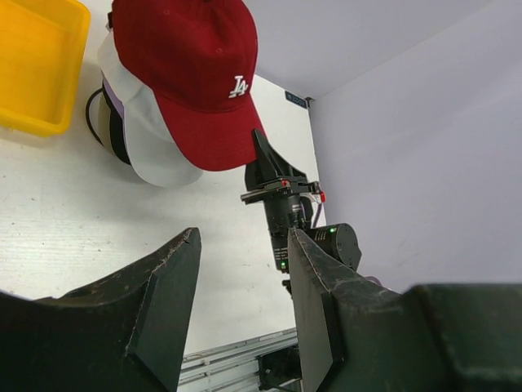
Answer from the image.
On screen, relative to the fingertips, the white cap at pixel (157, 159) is higher.
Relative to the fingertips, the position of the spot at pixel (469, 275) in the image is lower.
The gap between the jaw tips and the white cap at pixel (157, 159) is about 38.8cm.
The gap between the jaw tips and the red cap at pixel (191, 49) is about 27.7cm.
